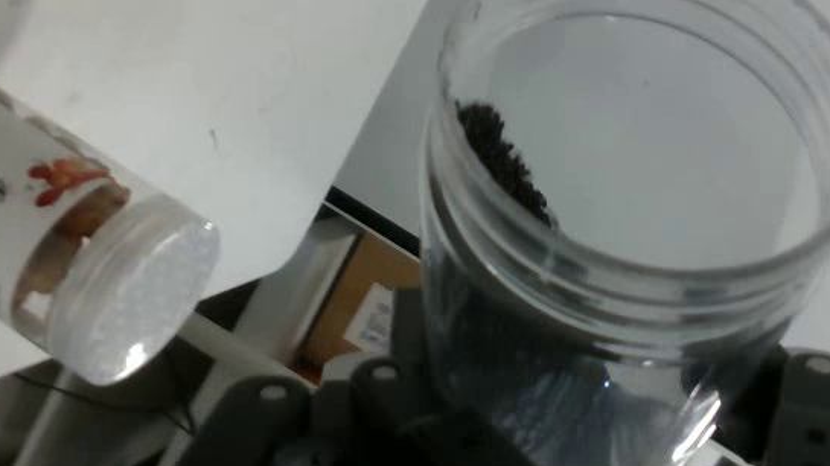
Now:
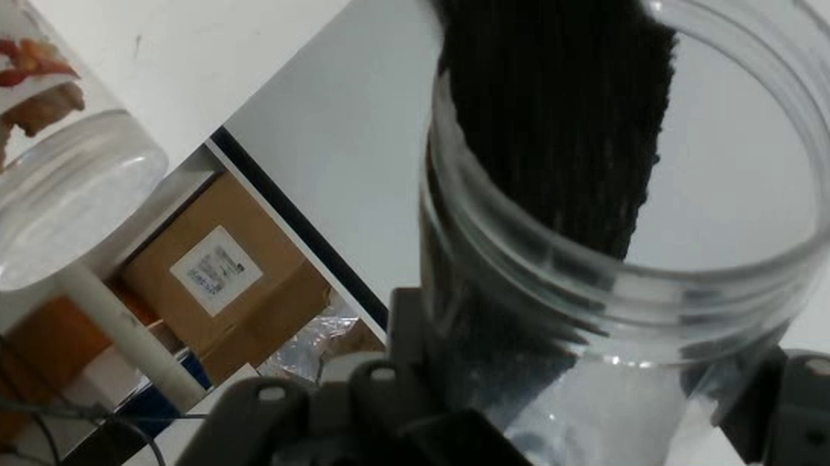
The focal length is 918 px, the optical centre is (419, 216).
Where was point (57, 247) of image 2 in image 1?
[140, 332]
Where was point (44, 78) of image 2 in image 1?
[79, 187]
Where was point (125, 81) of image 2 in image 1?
[215, 174]
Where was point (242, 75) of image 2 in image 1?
[328, 136]
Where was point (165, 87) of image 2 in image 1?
[256, 169]
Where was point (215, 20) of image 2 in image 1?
[278, 94]
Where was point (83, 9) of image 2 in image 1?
[146, 122]
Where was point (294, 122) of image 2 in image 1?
[401, 165]
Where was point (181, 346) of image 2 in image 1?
hidden
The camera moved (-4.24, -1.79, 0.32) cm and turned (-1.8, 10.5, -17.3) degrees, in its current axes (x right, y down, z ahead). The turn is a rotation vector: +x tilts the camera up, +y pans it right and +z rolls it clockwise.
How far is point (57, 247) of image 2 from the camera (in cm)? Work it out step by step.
Same point in image 1: (140, 332)
Lens distortion: small
Corrected for the turn = (140, 332) rotated by (1.8, -10.5, 17.3) degrees = (-74, 190)
Parallax in x = -74 − 57 = -131 px
Pixels from centre = -74 − 419 = -493 px
Depth = (focal length × move right − pixels from centre × move ahead) ÷ parallax = (918 × (-4.24) − (-493) × 0.32) ÷ (-131) = (-3892.32 − (-157.76)) ÷ (-131) = -3734.56 ÷ (-131) = 28.5 cm
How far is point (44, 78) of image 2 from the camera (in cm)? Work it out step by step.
Same point in image 1: (79, 187)
Lens distortion: small
Corrected for the turn = (79, 187) rotated by (1.8, -10.5, 17.3) degrees = (-96, 19)
Parallax in x = -96 − 44 = -140 px
Pixels from centre = -96 − 419 = -515 px
Depth = (focal length × move right − pixels from centre × move ahead) ÷ parallax = (918 × (-4.24) − (-515) × 0.32) ÷ (-140) = (-3892.32 − (-164.8)) ÷ (-140) = -3727.52 ÷ (-140) = 26.6 cm
